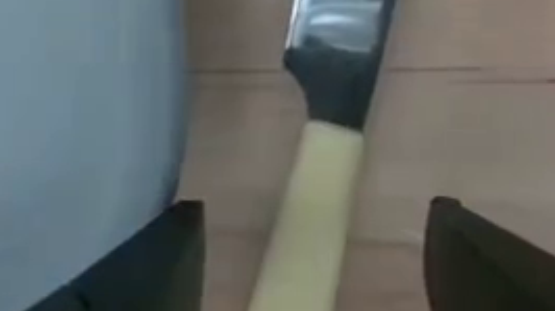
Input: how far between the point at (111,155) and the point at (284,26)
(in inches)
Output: 1.5
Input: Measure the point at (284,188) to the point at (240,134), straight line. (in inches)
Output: 0.5
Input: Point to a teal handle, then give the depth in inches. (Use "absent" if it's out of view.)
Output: absent
